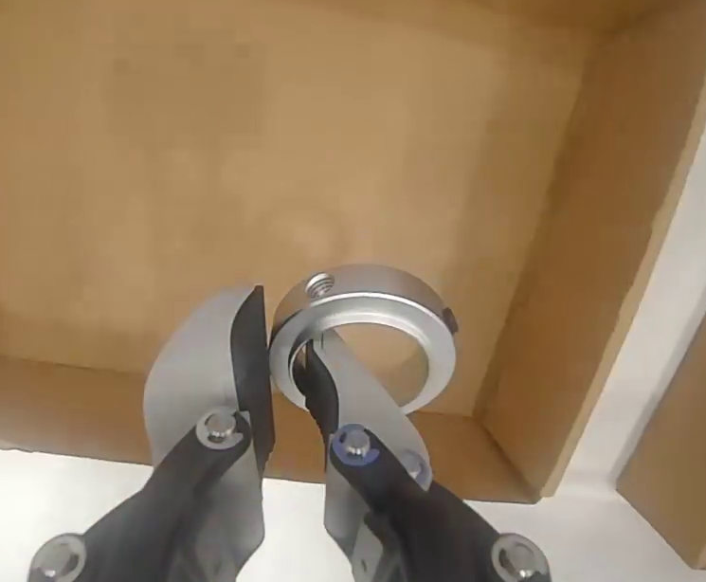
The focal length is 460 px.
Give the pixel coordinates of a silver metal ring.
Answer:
(388, 302)

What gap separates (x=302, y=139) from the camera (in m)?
0.216

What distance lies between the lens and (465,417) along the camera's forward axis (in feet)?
0.873

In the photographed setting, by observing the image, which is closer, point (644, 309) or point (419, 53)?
point (419, 53)

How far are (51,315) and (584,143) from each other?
10.81 inches

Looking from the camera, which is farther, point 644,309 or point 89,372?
point 644,309

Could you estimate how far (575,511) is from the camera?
0.304 meters

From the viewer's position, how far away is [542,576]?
0.230 feet

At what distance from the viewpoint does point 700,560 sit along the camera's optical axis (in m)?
0.237

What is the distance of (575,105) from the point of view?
0.232 metres

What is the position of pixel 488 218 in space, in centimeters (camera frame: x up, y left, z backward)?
(3.6, -6.7, -24.0)

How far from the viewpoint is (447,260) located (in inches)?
9.51

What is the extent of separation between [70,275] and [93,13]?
4.65 inches

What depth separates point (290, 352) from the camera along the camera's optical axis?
0.131 metres

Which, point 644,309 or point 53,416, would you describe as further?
point 644,309

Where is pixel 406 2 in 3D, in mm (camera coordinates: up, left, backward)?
(126, -23, -210)

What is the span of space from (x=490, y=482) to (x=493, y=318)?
0.278 feet

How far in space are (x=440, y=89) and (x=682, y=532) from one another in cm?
26.6
